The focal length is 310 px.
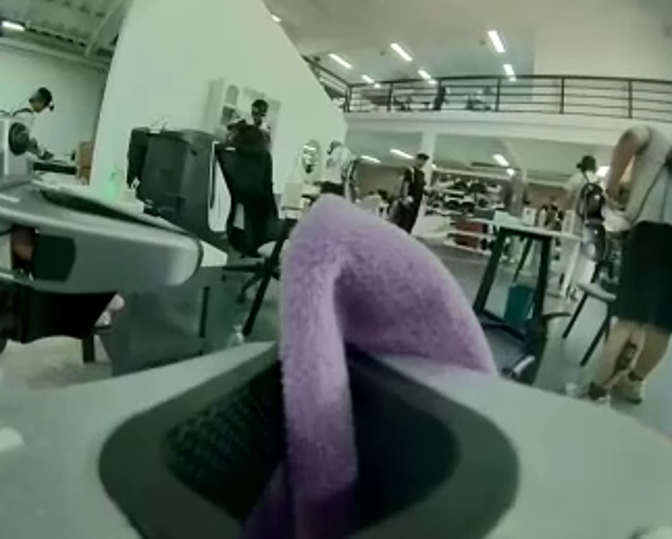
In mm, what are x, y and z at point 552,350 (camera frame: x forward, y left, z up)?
(2000, -1475, -625)

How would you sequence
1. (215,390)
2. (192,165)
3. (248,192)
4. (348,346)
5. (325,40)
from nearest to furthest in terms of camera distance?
(215,390), (348,346), (248,192), (192,165), (325,40)

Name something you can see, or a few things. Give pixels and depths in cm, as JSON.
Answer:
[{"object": "folded purple fleece cloth", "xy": [360, 277], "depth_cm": 9.5}]

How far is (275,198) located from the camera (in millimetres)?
1862

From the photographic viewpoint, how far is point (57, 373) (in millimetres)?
1276

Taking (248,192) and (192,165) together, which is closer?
(248,192)

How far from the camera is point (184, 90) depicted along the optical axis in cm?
258.7

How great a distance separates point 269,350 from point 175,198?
96.99 inches

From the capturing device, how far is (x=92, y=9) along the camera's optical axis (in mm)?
2458

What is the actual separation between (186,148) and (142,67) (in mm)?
1045

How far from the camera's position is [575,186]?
121.64 inches

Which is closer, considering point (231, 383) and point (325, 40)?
point (231, 383)

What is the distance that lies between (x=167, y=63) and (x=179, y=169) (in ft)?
4.142

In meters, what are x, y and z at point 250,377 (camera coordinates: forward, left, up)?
(0.080, 0.021, -0.028)

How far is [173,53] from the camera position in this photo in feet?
7.615

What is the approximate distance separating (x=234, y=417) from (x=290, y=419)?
0.051 ft

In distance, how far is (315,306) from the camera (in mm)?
87

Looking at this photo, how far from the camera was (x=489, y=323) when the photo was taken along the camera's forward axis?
2204mm
